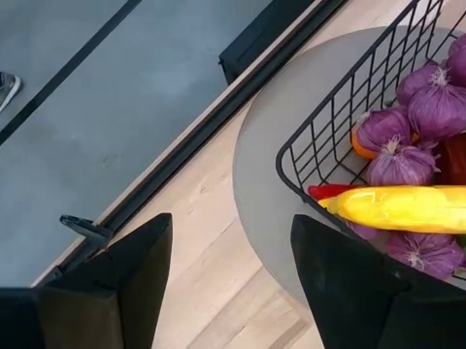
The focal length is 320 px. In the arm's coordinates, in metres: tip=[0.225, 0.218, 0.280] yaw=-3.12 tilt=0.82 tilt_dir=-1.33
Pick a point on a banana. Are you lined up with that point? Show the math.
Banana: at (419, 207)
Spot straight below the gripper: (271, 295)
Offset right in the image: about 0.117 m
Offset up in the image: about 0.045 m
Image right, in the arm's axes = (cos(yaw), sin(yaw)) = (cos(-3.12), sin(-3.12)) = (-1.000, -0.022)
Image up, in the arm's axes = (-sin(yaw), cos(yaw)) = (0.022, -1.000)
Move = offset right * image right + offset up * image up = 0.117 * (-1.000, -0.022) + 0.045 * (0.022, -1.000) = (-0.116, -0.048) m
New position = tip + move = (0.225, 0.218) + (-0.116, -0.048) = (0.109, 0.170) m
Distance to move = sqrt((-0.116)^2 + (-0.048)^2) = 0.126 m
Lined up (within 0.02 m)? 0.126 >= 0.02, so no
